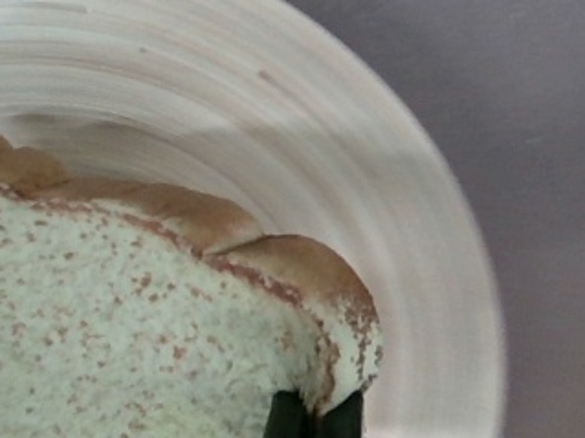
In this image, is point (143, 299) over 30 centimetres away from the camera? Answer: No
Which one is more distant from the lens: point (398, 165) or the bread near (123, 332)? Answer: Point (398, 165)
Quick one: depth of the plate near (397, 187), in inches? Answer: Approx. 8.7 inches
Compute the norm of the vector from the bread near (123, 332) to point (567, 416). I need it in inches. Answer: Approx. 8.0 inches
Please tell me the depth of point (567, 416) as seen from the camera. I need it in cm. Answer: Approx. 28.9 centimetres
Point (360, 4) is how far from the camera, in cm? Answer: Approx. 23.6 centimetres
